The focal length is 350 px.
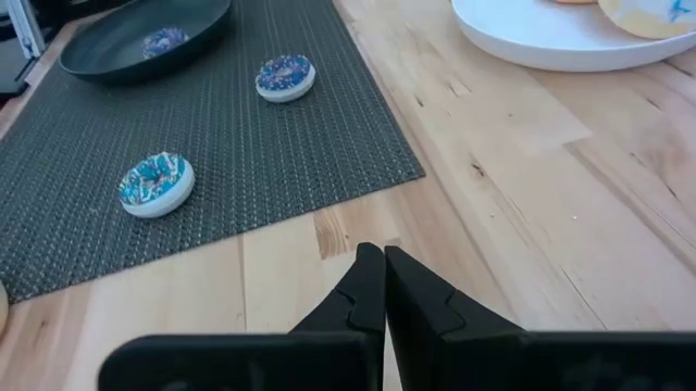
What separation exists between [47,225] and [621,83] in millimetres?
403

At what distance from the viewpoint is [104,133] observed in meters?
0.312

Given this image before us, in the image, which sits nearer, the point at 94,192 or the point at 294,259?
the point at 294,259

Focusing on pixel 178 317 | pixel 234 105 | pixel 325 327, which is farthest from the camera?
pixel 234 105

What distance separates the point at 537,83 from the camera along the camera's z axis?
0.809 feet

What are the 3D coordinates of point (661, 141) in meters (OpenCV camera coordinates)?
(0.174, -0.032, 0.196)

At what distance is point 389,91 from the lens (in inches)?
10.70

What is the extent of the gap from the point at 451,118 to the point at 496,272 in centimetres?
11.5

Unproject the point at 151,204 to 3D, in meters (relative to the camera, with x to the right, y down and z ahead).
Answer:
(-0.123, 0.003, 0.220)

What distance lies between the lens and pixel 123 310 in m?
0.192

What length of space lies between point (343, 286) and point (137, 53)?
1.474 ft

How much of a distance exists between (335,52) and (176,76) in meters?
0.163

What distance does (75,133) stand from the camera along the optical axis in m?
0.322

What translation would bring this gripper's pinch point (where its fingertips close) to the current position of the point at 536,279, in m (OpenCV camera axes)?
(0.075, 0.018, 0.052)

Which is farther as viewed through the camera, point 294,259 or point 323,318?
point 294,259

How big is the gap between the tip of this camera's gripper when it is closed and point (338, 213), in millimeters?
99

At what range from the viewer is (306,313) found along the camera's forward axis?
172 mm

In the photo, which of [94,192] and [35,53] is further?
[35,53]

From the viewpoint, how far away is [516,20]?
0.295 metres

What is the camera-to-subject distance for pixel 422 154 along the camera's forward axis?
22.4 cm

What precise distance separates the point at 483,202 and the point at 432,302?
136mm

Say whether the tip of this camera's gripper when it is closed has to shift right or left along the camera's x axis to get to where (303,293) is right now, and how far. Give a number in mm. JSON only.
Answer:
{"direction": "left", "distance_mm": 33}

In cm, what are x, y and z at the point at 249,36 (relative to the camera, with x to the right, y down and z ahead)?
(-10.7, -17.5, 38.1)

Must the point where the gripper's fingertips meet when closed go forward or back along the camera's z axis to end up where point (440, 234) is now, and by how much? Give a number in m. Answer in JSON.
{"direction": "forward", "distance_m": 0.076}

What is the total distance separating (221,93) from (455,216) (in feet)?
0.774

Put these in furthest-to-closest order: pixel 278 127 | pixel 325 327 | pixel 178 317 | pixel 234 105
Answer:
pixel 234 105 → pixel 278 127 → pixel 178 317 → pixel 325 327

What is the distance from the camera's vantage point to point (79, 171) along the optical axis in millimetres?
283
